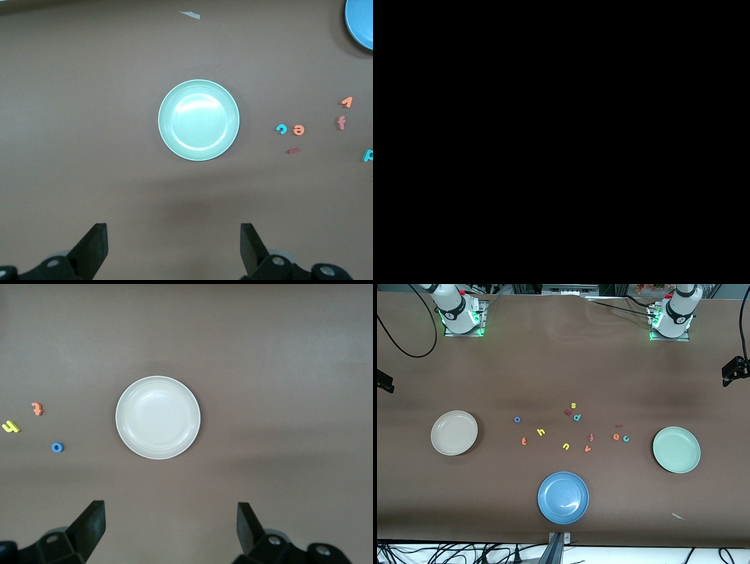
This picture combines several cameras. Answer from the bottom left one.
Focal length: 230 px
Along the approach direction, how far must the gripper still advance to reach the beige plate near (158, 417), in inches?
15.5 inches ahead.
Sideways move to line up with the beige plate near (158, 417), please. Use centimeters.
5.8 centimeters to the left.
